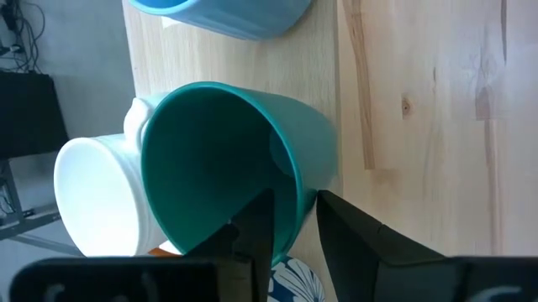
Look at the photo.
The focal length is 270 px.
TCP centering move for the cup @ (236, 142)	3.1 centimetres left and 0.6 centimetres up
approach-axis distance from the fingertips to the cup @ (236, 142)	5.9 centimetres
